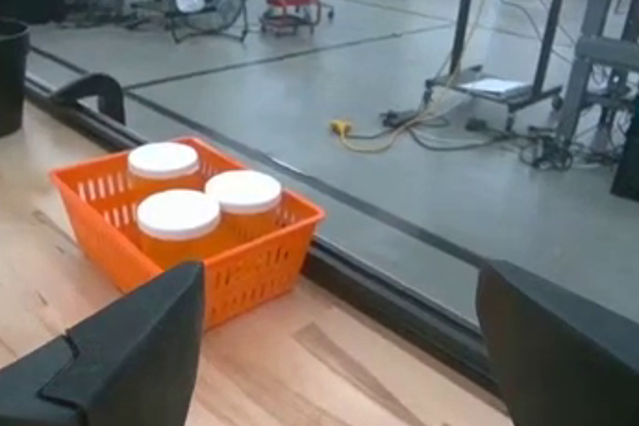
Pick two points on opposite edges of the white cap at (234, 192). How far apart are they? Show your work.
Physical size ≈ 4.4 cm
Edges: (206, 192), (280, 192)
Size in the image = 280 - 206 = 74 px
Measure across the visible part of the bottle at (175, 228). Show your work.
Physical size ≈ 4.2 cm
Edges: (141, 234), (220, 221)
Size in the image = sqrt((220 - 141)^2 + (234 - 221)^2) = 80 px
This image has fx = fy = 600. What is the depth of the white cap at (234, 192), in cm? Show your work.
Depth = focal length * physical size / size in the image = 600 * 4.4 / 74 = 35.7 cm
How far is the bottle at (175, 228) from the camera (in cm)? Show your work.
Depth = focal length * physical size / size in the image = 600 * 4.2 / 80 = 31.5 cm
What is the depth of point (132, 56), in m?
3.970
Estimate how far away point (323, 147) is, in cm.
277.9
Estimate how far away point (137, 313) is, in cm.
8.1
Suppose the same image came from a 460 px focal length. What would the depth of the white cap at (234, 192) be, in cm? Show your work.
Depth = focal length * physical size / size in the image = 460 * 4.4 / 74 = 27.4 cm
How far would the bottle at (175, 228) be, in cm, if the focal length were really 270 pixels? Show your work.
Depth = focal length * physical size / size in the image = 270 * 4.2 / 80 = 14.2 cm
